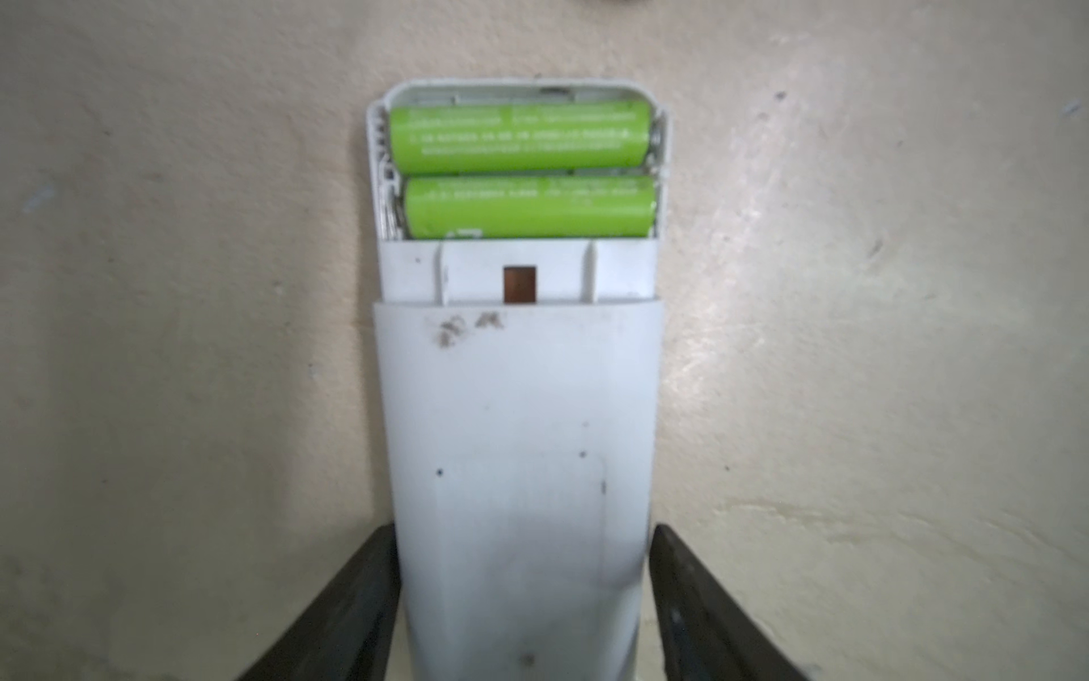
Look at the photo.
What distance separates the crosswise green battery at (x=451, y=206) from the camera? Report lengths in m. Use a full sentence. The crosswise green battery at (x=451, y=206) sits 0.065m from the camera.
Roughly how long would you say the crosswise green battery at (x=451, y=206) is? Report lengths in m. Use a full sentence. A ruler laid along the crosswise green battery at (x=451, y=206) would read about 0.043m.
